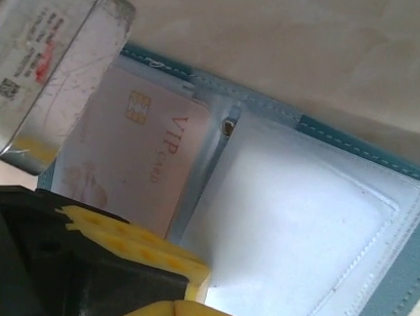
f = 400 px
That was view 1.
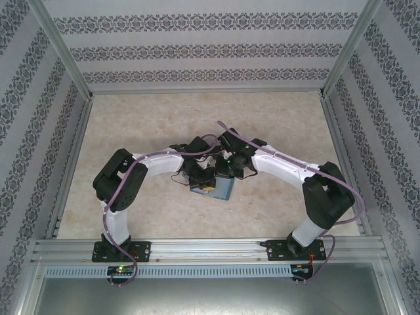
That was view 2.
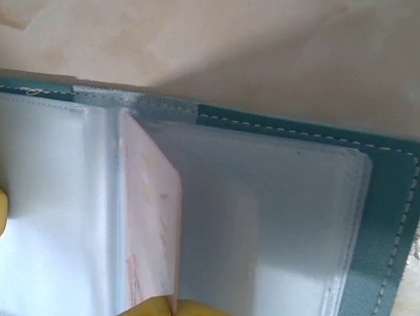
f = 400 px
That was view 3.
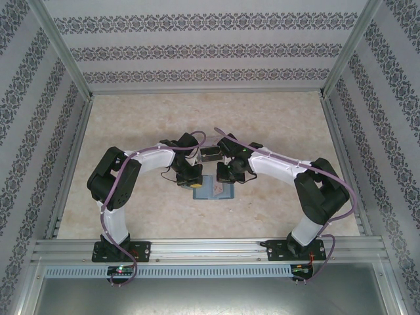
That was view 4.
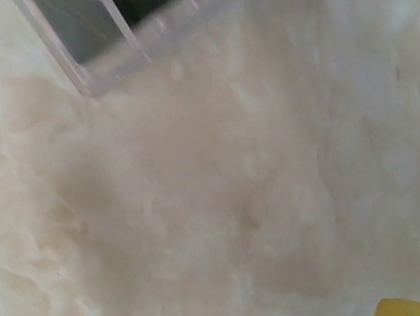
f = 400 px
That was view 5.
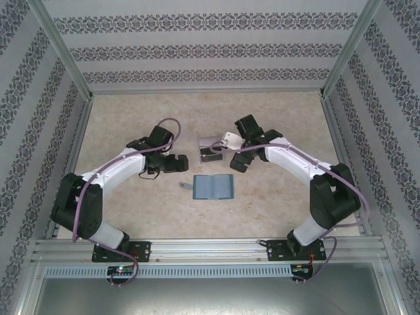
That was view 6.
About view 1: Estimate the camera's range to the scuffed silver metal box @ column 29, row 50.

Along the camera's viewing axis, the scuffed silver metal box @ column 29, row 50 is 0.08 meters out.

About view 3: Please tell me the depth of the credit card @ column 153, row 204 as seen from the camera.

The depth of the credit card @ column 153, row 204 is 0.11 meters.

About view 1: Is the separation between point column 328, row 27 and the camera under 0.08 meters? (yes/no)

No.

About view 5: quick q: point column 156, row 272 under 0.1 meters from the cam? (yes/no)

No.

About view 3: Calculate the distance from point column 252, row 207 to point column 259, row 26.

Measured point to point, point column 252, row 207 and point column 259, row 26 are 0.05 meters apart.

